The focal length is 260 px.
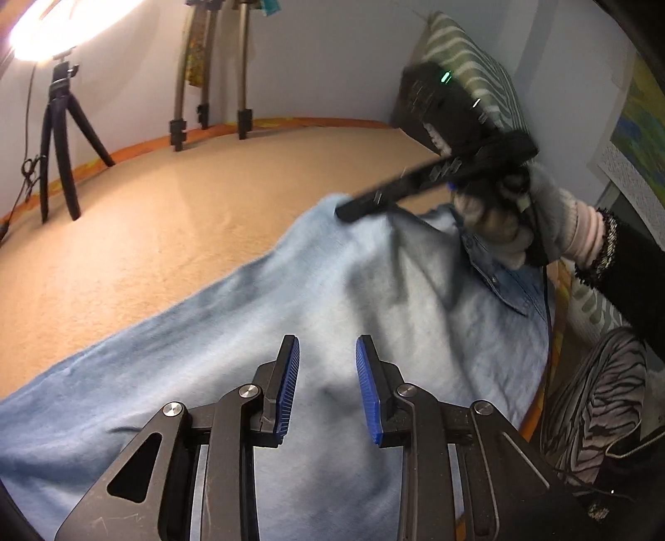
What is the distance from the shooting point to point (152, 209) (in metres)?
0.224

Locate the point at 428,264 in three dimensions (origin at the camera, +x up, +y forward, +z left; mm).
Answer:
(10, 205, -85)

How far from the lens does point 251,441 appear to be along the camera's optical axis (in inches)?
2.50

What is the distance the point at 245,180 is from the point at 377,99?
44.2cm

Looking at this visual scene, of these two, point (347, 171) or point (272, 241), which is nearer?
point (272, 241)

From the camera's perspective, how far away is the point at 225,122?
38.5 cm

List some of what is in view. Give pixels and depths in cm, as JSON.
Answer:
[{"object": "tan bed", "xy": [208, 216], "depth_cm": 23.3}, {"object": "soft light-blue pants", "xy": [333, 316], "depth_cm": 16.9}]

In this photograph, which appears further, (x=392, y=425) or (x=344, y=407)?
(x=344, y=407)

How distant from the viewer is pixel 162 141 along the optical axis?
1.047ft

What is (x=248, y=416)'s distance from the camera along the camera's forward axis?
0.068 metres

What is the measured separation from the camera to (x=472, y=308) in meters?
0.199

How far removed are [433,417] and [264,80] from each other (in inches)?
20.58

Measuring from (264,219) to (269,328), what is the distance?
13.0 centimetres

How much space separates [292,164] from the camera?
32.9 centimetres

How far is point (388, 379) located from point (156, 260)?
0.209 meters

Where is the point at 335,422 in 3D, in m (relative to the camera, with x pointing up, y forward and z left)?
(-0.083, 0.127, -0.004)

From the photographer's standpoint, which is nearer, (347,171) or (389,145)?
(347,171)

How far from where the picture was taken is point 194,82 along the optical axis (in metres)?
0.287
